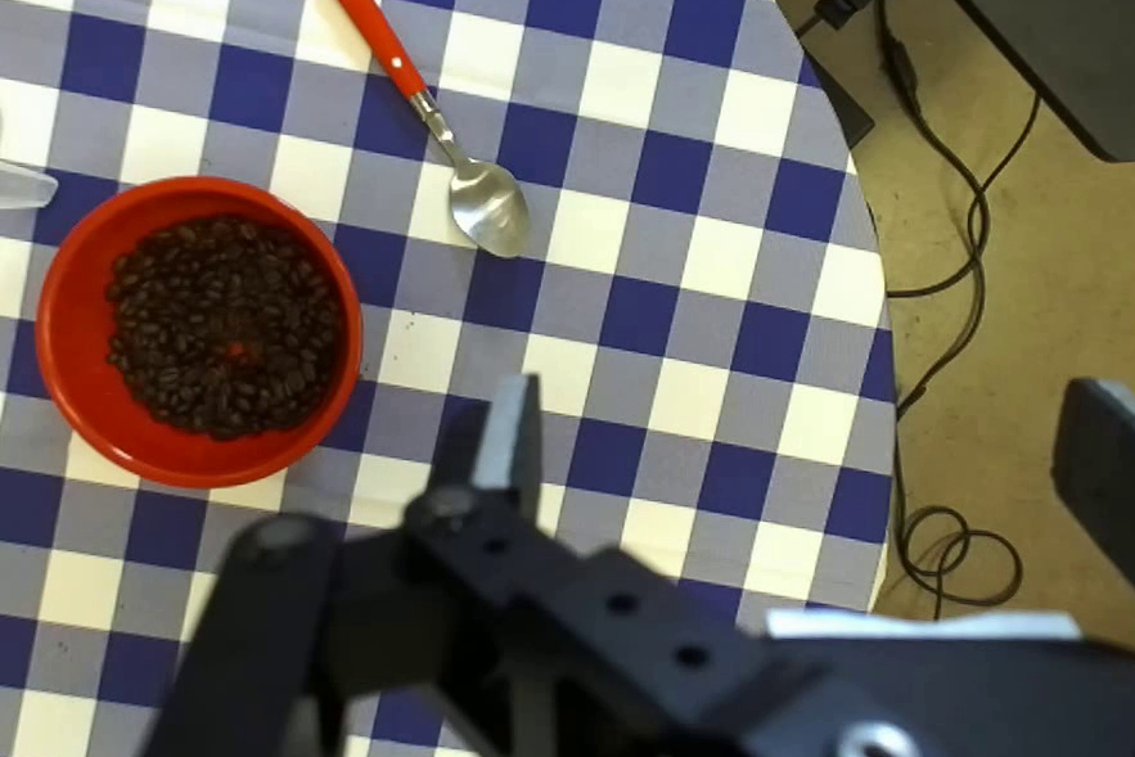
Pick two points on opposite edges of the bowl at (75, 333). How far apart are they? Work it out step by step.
Actual span ≈ 16.1 cm
Edge pixels: (199, 176), (199, 489)
Span in pixels = 489 - 176 = 313 px
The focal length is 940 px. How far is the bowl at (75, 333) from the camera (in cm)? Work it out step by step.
Distance = focal length · actual span / span in pixels = 940 · 16.1 / 313 = 48.4 cm
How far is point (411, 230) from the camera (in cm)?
54.1
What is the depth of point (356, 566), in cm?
11.0
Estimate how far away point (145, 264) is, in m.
0.505
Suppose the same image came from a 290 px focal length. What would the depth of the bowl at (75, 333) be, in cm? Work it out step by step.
Distance = focal length · actual span / span in pixels = 290 · 16.1 / 313 = 14.9 cm
